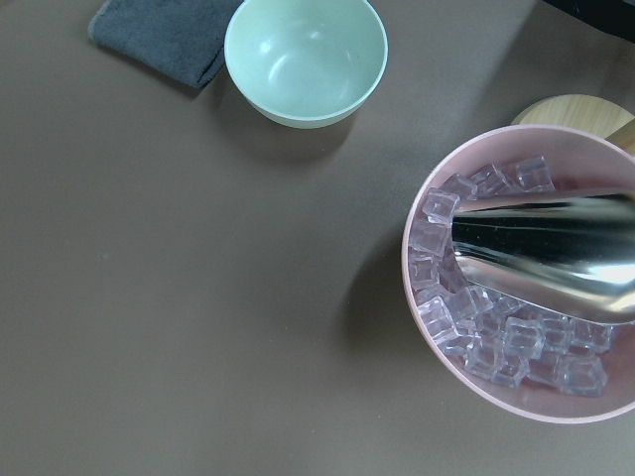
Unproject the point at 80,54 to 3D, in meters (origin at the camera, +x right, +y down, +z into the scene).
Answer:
(-0.225, -0.173, 0.433)

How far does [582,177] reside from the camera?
13.65 inches

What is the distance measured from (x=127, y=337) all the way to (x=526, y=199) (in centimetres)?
32.7

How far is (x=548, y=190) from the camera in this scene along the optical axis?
0.34 metres

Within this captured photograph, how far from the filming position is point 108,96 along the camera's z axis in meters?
0.42

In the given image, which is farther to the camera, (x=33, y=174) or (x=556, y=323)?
(x=33, y=174)

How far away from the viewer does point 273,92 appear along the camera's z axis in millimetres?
414

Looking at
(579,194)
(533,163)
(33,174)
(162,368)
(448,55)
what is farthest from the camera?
(448,55)

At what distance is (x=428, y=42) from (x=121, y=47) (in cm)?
29.0

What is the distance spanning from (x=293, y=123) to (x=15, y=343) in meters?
0.29

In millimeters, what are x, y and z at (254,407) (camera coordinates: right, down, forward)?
(-51, 136, 367)

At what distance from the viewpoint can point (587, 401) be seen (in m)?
0.30

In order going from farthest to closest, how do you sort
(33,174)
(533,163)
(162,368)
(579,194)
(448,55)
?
1. (448,55)
2. (33,174)
3. (162,368)
4. (533,163)
5. (579,194)

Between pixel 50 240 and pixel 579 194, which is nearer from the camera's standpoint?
pixel 579 194

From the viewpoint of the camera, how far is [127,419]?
0.36 meters

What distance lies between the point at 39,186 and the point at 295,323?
0.26m

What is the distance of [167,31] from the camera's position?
43.1 centimetres

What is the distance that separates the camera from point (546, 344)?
1.077 ft

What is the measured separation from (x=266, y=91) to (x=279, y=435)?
29.2cm

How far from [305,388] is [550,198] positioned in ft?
0.76

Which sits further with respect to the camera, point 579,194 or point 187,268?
point 187,268

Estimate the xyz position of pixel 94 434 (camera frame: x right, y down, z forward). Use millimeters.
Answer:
(-176, 156, 359)

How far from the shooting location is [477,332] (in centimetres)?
32.9
